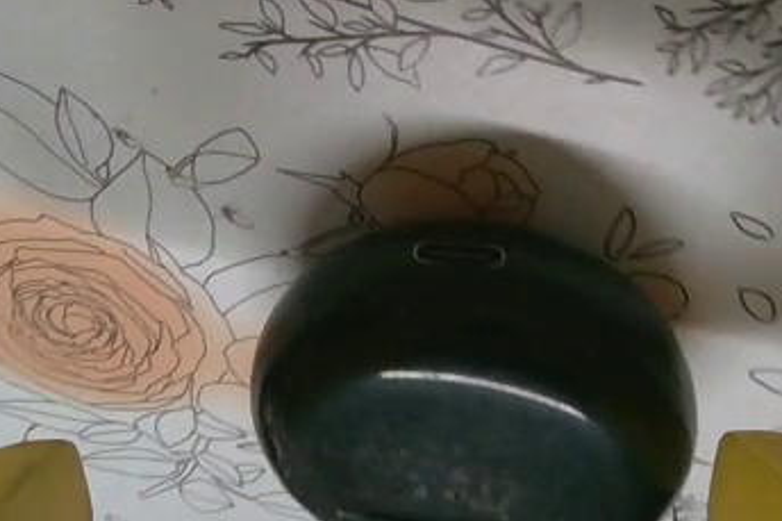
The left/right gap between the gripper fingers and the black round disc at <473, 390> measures 0.007 m right.
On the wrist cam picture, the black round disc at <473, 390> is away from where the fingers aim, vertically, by 0.015 m up.
